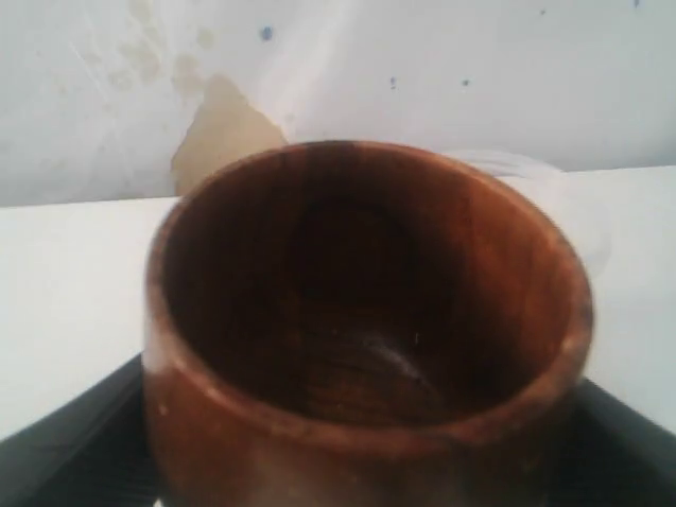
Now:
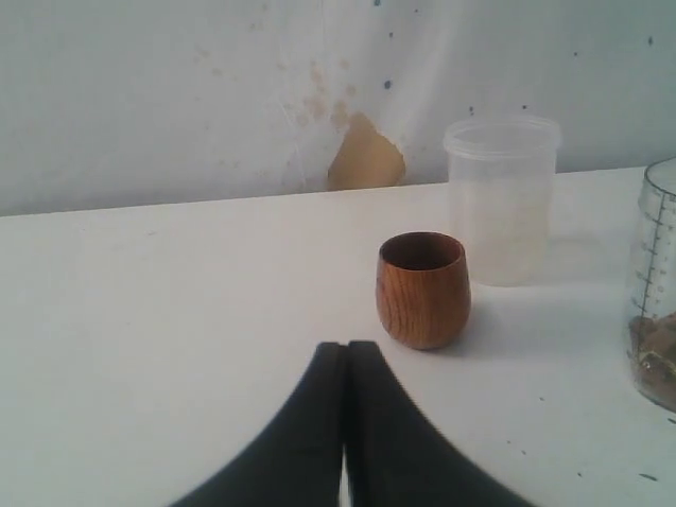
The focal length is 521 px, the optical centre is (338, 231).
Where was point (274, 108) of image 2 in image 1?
[66, 58]
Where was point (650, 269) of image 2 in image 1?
out of view
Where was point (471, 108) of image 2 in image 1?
[393, 80]
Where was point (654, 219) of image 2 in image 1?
out of view
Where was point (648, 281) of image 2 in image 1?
out of view
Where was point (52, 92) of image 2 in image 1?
out of view
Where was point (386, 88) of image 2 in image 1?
[265, 39]
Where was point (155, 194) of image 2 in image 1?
out of view
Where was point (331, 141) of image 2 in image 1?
[174, 117]
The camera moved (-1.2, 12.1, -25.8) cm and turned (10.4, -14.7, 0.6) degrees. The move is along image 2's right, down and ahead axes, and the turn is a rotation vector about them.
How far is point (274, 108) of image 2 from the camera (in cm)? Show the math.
Match in image 1: (66, 58)
Lens distortion: small
With the camera's turn undone = (66, 58) rotated by (-10.4, 14.7, -0.6) degrees = (225, 171)
Parallax in y = 171 - 108 = 63 px
Pixels from centre = 171 - 231 = -60 px
Depth = (focal length × move down - pixels from centre × move ahead) / parallax = (521 × 12.1 - (-60) × (-25.8)) / 63 = (6304.1 - 1548) / 63 = 4756.1 / 63 = 75.5 cm
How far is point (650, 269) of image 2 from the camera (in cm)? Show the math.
Match in image 1: out of view, so can't triangulate
Depth ≈ 33.6 cm
